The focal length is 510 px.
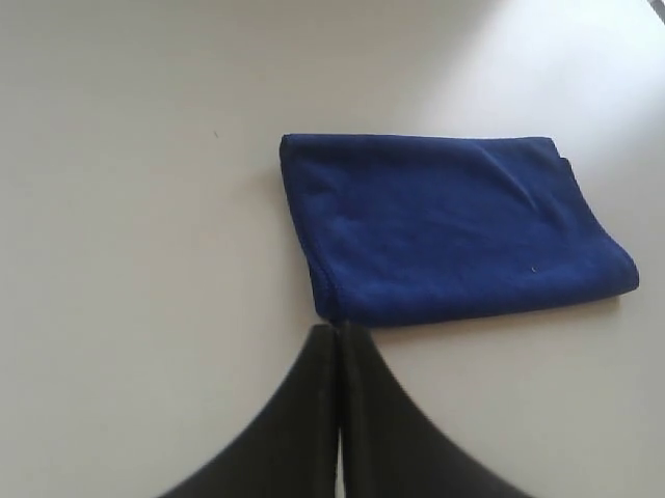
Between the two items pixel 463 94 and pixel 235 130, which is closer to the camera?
pixel 235 130

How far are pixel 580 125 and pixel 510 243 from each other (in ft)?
0.781

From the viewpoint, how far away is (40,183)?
35.3 cm

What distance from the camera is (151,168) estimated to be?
1.271 ft

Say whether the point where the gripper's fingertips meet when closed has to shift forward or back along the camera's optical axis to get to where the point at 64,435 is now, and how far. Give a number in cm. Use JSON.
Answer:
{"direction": "forward", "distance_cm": 16.0}

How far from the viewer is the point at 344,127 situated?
0.477 m

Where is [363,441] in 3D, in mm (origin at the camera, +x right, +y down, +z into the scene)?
(5, 30, 72)

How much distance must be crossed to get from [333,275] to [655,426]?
11.04 inches

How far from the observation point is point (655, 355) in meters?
0.443

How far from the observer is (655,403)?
0.415m

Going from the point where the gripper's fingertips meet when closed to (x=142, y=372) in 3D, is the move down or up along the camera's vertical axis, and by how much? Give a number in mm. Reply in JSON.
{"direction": "down", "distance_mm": 56}

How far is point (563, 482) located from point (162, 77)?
436 mm

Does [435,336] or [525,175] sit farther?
[525,175]

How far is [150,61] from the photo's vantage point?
1.454ft

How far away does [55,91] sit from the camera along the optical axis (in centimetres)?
39.6

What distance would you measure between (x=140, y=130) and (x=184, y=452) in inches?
9.48

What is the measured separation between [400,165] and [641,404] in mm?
272

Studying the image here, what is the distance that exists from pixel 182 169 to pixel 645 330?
41.9cm

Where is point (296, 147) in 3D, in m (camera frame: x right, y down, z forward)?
(-0.027, -0.063, 0.411)

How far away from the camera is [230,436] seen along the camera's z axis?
1.006 feet

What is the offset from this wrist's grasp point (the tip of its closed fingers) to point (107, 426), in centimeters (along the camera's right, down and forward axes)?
(-12.6, 8.0, 16.8)

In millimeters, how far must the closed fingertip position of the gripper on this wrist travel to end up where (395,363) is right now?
252

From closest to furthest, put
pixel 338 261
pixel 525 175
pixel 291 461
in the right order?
1. pixel 291 461
2. pixel 338 261
3. pixel 525 175

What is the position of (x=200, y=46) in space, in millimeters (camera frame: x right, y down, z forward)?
(-120, -165, 472)

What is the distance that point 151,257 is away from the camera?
35.0 centimetres

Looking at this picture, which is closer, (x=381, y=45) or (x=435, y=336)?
(x=435, y=336)

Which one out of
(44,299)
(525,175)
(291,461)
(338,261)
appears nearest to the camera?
(291,461)
